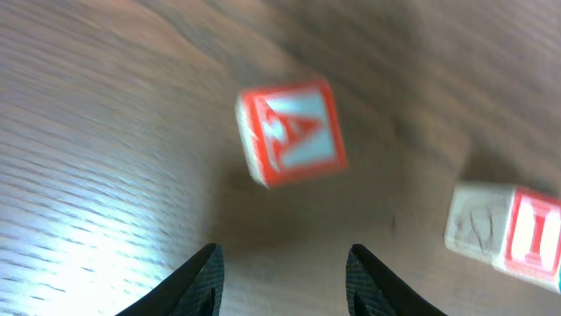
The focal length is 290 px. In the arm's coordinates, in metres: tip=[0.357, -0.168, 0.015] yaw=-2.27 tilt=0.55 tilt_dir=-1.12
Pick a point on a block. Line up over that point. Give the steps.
Block: at (285, 113)
Spot straight below the gripper: (265, 239)
Error right in the image ~ 0.000 m
Error up in the image ~ 0.048 m
Image right, in the arm's axes = (cos(yaw), sin(yaw)) = (cos(-2.27), sin(-2.27)) = (-0.644, -0.765)
Image up, in the arm's axes = (-sin(yaw), cos(yaw)) = (0.765, -0.644)
Move = error right * image right + error up * image up = 0.000 * (-0.644, -0.765) + 0.048 * (0.765, -0.644) = (0.037, -0.031) m
Goal = tip + move = (0.357, -0.168) + (0.037, -0.031) = (0.394, -0.199) m
Length of the move = sqrt(0.037**2 + (-0.031)**2) = 0.048 m
Lined up before the move (within 0.02 m)? 0.048 >= 0.02, so no
